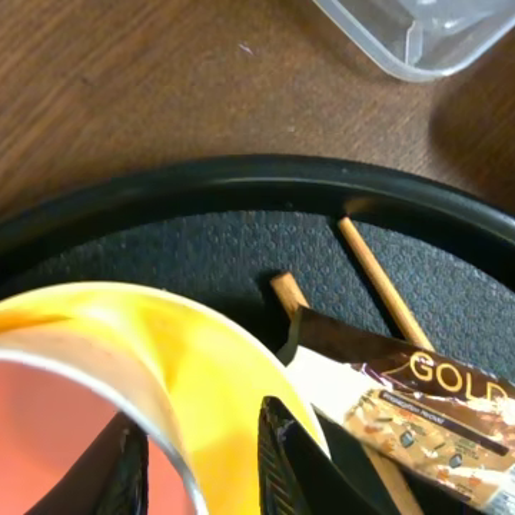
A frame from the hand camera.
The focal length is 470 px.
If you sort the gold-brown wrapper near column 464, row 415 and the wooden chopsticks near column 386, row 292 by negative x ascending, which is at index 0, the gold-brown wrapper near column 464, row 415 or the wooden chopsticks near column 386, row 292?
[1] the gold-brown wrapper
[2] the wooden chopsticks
1
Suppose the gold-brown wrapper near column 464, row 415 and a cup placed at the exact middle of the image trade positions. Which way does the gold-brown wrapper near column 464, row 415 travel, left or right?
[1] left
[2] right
1
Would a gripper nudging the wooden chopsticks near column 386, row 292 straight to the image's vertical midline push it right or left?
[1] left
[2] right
1
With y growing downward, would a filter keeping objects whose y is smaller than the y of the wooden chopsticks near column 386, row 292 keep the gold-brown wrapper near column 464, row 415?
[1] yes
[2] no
2
